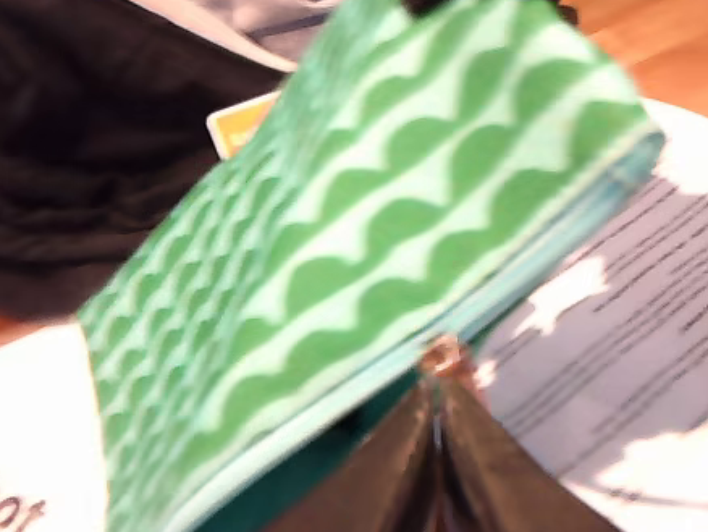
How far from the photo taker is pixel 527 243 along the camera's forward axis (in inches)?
4.92

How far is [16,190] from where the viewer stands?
389 mm

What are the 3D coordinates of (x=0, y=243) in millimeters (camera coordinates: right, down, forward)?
(-177, -12, 387)

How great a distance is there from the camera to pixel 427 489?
11.3 centimetres

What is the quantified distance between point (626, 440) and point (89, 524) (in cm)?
19.9

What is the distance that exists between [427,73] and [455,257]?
0.039 m

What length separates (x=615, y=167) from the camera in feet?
0.383

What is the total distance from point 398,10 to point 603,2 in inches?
14.18

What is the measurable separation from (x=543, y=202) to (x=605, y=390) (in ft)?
0.518

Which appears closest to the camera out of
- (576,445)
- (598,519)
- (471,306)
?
(598,519)

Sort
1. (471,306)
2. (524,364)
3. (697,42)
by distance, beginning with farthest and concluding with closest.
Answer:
(697,42) → (524,364) → (471,306)

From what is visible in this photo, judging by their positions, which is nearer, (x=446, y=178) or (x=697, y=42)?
(x=446, y=178)

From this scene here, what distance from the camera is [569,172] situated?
0.394 ft

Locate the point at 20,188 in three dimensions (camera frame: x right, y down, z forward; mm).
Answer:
(-170, -40, 390)

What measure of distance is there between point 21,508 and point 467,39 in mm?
261

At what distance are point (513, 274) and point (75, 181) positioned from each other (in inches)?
13.27

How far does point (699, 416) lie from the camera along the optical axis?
0.241m

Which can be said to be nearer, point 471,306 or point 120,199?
point 471,306

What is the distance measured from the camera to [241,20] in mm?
432

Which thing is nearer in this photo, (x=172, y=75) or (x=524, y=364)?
(x=524, y=364)

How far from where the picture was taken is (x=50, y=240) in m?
0.390

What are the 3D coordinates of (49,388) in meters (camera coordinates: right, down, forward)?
(-0.138, 0.056, 0.349)

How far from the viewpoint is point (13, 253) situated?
0.385 m
